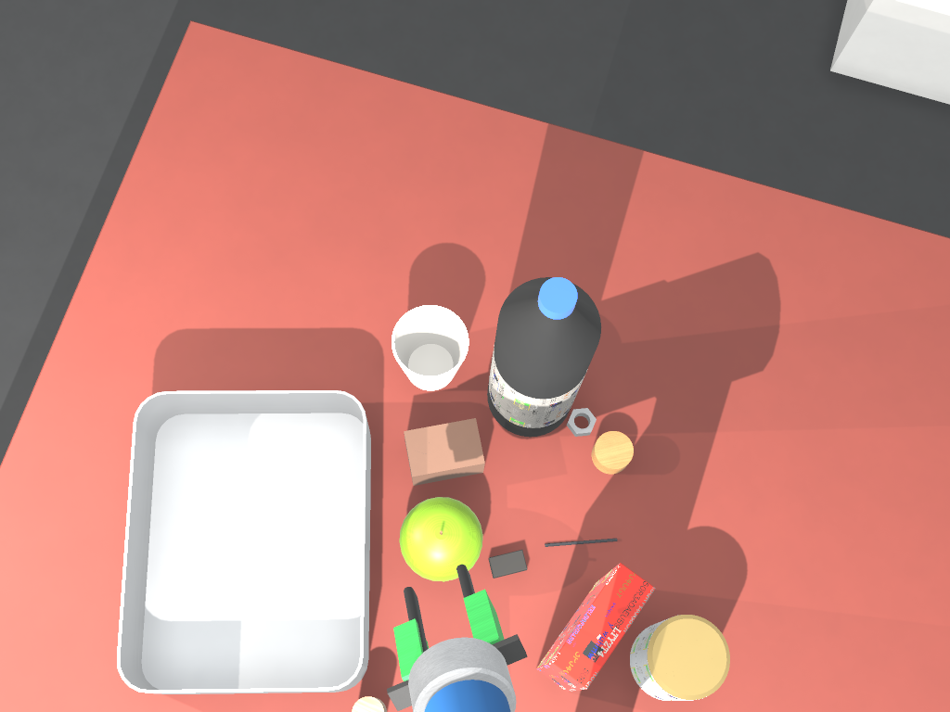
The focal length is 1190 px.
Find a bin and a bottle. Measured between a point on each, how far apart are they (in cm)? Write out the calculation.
Bin: pixel (247, 543), depth ~ 117.8 cm
Bottle: pixel (541, 354), depth ~ 98.1 cm
Offset across the image ~ 33.6 cm
Depth offset = 117.8 - 98.1 = 19.7 cm
Straight-line distance = sqrt(offset across the image**2 + depth offset**2) = sqrt(33.6**2 + 19.7**2) = 38.9 cm
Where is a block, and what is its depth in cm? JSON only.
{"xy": [507, 564], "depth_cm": 116.9}
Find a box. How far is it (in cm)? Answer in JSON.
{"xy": [596, 629], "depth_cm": 100.4}
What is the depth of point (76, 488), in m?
1.192
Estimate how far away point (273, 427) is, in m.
1.212
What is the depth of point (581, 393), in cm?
123.5
